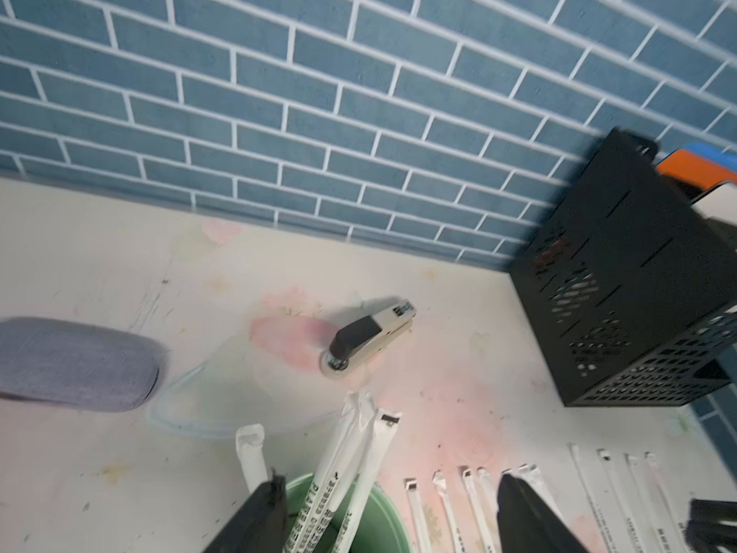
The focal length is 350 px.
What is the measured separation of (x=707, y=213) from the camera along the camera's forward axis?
0.363 meters

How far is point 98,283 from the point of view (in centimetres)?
42.6

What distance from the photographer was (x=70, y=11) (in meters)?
0.388

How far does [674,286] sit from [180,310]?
56.9 cm

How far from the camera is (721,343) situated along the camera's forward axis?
0.398 metres

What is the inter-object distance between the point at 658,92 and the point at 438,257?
1.245ft

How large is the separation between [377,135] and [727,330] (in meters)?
0.481

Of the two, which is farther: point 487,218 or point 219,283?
point 487,218

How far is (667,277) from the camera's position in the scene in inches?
14.83

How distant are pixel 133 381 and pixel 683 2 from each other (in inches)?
27.55

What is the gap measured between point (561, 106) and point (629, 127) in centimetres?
12.1

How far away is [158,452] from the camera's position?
33.7cm

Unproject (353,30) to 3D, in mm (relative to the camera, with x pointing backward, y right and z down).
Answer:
(-402, -15, -258)

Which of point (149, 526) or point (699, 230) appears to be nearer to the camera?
point (149, 526)

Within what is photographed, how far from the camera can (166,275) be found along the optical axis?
0.454m

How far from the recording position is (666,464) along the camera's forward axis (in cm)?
48.4

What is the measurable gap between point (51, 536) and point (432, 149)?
54.4 centimetres

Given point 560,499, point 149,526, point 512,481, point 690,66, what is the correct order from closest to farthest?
1. point 512,481
2. point 149,526
3. point 560,499
4. point 690,66

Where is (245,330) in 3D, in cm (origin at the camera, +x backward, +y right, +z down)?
(-43.7, -14.9, 6.2)

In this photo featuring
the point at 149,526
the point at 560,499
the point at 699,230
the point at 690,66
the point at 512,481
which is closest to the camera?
the point at 512,481

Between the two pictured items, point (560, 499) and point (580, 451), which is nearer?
point (560, 499)

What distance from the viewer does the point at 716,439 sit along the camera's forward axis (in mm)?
570

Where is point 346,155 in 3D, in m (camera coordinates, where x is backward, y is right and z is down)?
(-0.509, -0.030, -0.161)
